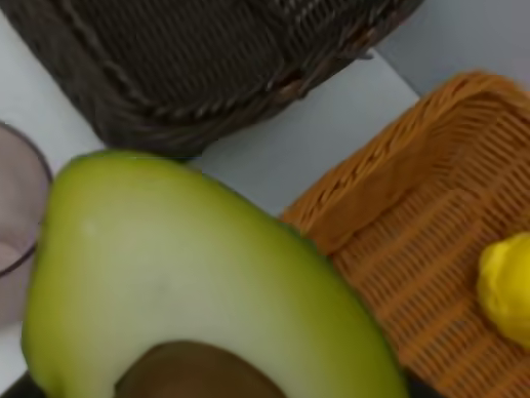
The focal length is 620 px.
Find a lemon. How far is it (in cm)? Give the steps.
Location: (507, 290)
Opposite edges: (503, 240), (503, 334)
Size in pixels = 334 − 240 = 94 px
True size ≈ 5.2 cm
Depth = focal length × true size ÷ size in pixels = 620 × 5.2 ÷ 94 = 34.3 cm
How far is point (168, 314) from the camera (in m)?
0.089
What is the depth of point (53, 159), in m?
0.350
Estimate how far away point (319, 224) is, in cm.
29.5
